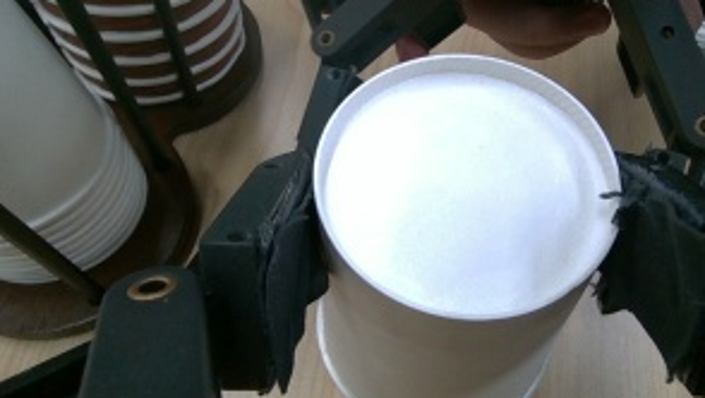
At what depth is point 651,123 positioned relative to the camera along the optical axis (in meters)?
0.292

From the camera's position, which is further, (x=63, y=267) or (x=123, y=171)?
(x=123, y=171)

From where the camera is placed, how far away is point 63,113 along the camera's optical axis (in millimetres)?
183

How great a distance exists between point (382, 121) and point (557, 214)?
3.7cm

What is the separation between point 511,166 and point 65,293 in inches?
7.87

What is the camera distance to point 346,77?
0.146 metres

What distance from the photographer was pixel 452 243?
0.088 meters

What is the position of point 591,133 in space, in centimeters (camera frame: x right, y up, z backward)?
(4.6, 1.3, -9.6)

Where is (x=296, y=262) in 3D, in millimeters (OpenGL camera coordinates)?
(-9, -10, -88)

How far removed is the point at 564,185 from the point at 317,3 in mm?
100

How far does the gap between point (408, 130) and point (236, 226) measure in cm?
3.9

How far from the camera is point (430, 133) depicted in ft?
0.327

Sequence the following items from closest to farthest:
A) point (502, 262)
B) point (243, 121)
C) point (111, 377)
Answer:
point (111, 377)
point (502, 262)
point (243, 121)

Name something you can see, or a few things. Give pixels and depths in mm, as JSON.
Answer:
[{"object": "cup", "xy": [456, 183], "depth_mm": 94}]

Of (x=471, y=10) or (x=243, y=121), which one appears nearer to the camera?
(x=471, y=10)

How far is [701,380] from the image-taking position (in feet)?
0.234

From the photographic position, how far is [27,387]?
0.068 meters

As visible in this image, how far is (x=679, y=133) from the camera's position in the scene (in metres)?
0.113
